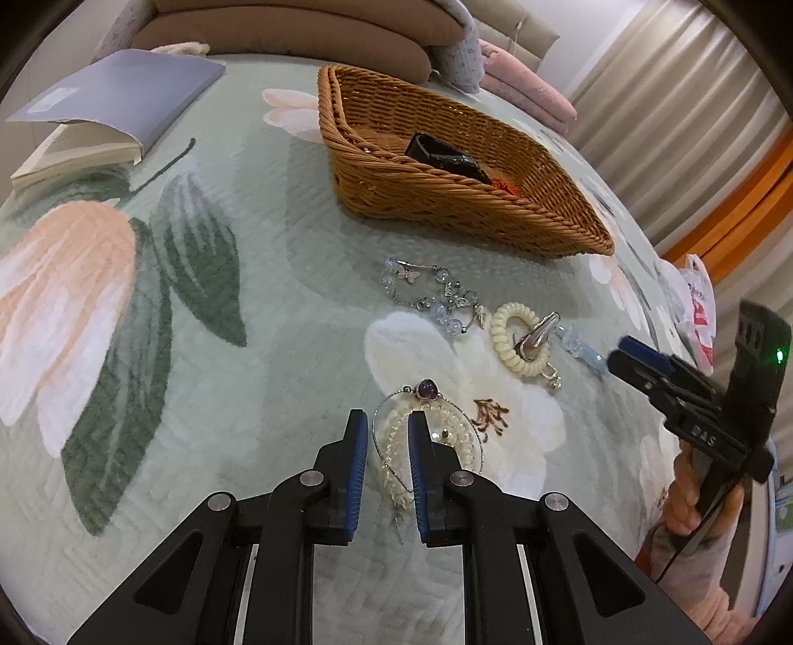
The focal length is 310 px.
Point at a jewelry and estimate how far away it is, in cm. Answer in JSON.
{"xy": [452, 296], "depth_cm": 19.2}
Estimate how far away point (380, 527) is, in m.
0.114
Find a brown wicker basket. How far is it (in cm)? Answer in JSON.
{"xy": [370, 112], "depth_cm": 23.7}
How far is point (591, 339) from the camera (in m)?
0.250
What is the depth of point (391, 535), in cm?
11.4
